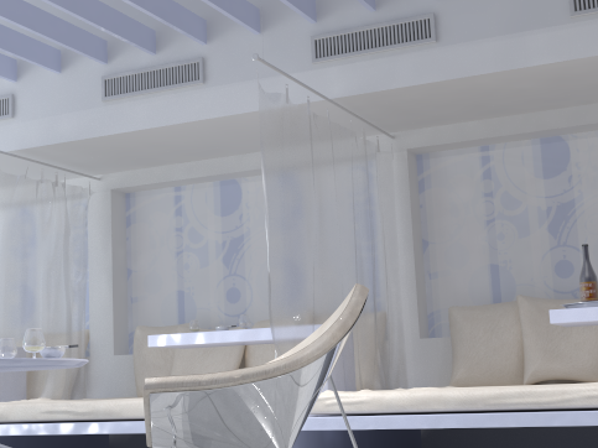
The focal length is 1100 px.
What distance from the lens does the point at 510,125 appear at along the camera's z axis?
22.0ft

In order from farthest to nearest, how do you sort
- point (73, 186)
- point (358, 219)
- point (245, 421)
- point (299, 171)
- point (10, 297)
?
1. point (73, 186)
2. point (10, 297)
3. point (358, 219)
4. point (299, 171)
5. point (245, 421)

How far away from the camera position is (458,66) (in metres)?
5.84

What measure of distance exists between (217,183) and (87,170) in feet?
3.04

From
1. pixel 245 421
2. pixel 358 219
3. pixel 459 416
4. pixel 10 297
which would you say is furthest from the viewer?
pixel 10 297

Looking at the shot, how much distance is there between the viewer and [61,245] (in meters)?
7.26

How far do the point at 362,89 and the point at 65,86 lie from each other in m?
1.99

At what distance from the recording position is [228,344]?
618 cm

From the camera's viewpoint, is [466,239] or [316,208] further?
[466,239]

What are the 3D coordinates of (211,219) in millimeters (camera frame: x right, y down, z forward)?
(-617, -31, 7670)

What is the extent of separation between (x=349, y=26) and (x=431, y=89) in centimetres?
57

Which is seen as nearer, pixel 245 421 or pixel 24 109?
pixel 245 421

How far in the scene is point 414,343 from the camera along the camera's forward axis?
22.3 ft

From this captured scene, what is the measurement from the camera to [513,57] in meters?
5.73

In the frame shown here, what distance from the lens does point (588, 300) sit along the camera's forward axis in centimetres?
540

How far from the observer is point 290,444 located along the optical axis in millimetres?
3356

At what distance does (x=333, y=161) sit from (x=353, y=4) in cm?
92

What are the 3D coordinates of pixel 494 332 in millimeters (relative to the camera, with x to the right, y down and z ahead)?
(1121, 622, 6468)

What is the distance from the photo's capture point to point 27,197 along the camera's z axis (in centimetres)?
703

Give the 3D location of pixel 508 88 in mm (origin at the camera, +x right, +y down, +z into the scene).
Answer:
(1137, -743, 6092)

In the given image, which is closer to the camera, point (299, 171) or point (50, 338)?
point (299, 171)

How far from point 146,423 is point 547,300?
3.75m

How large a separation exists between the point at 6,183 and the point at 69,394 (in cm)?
151
